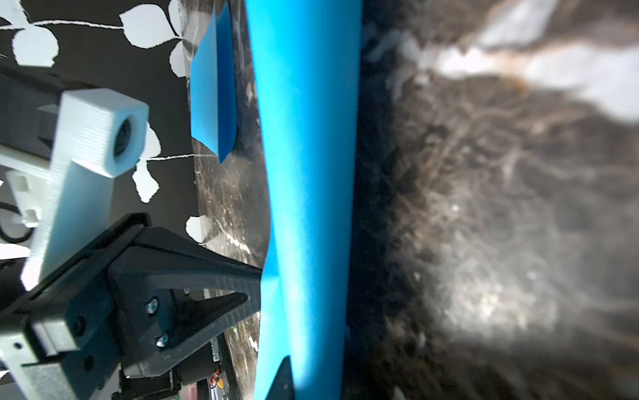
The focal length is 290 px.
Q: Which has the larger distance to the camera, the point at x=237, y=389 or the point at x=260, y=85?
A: point at x=237, y=389
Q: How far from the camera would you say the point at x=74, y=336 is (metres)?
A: 0.114
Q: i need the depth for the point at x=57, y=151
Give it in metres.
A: 0.114
